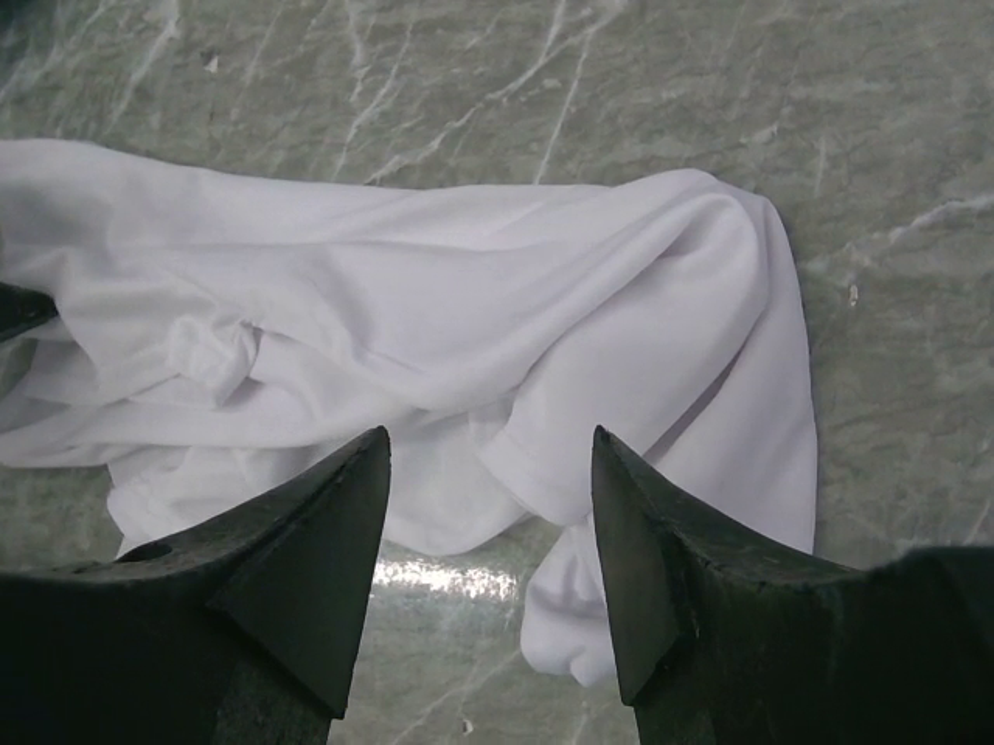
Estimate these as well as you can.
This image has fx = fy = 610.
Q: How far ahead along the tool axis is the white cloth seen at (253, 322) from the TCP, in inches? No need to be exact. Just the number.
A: 5
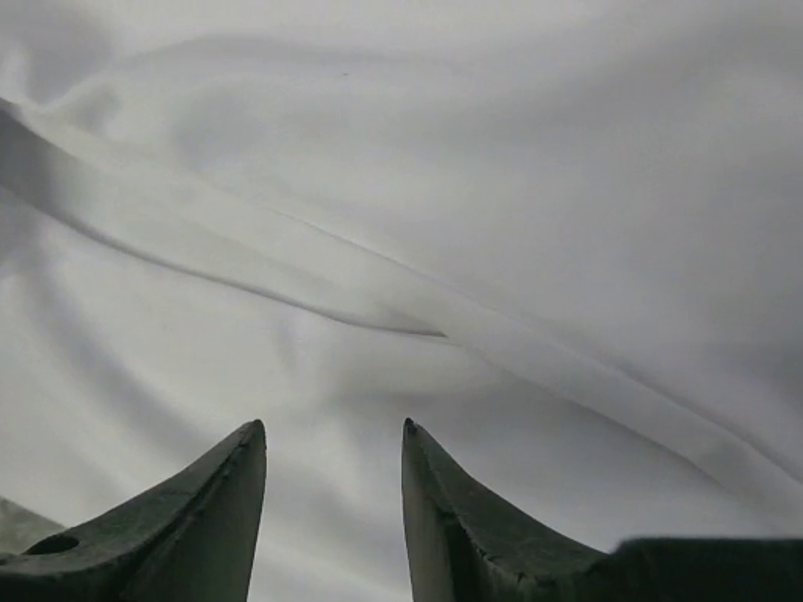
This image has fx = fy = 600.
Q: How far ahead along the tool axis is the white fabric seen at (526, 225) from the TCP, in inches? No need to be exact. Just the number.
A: 2
